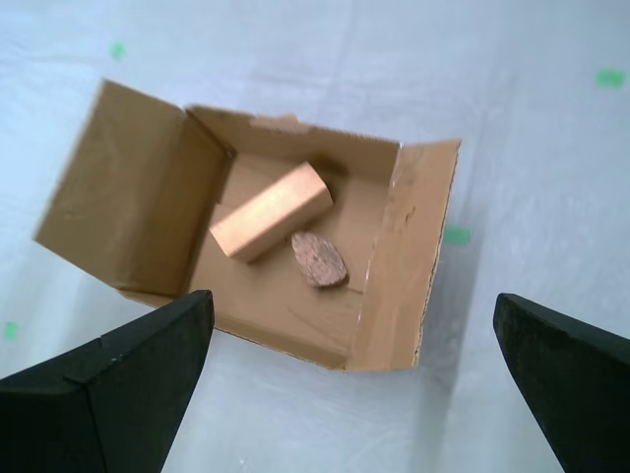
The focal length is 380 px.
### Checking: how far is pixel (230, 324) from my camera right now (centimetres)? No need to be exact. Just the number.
42

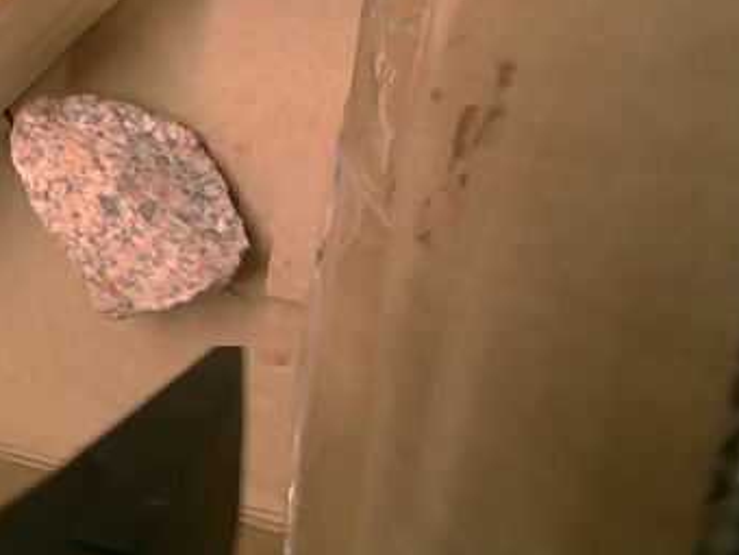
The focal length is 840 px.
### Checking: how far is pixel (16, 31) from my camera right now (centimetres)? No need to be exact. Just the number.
20

